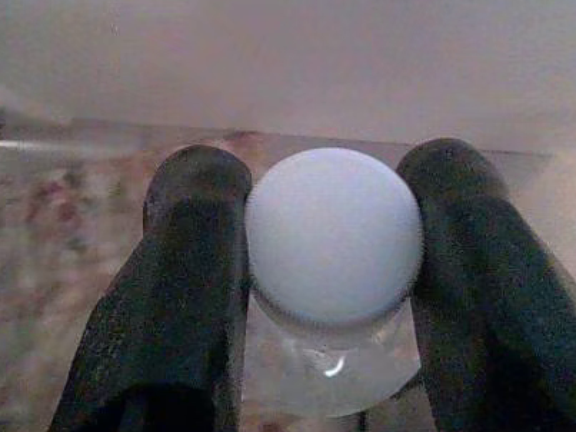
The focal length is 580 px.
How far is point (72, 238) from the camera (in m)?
0.656
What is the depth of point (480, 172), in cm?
8.5
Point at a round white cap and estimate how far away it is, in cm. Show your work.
Position in the image: (332, 218)
Opposite edges: (329, 150), (340, 328)
Size in the image = √((340 - 329)² + (328 - 150)²) = 178 px
True size ≈ 2.7 cm
Distance from the camera = focal length · true size / size in the image = 580 · 2.7 / 178 = 8.8 cm
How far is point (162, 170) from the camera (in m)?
0.089
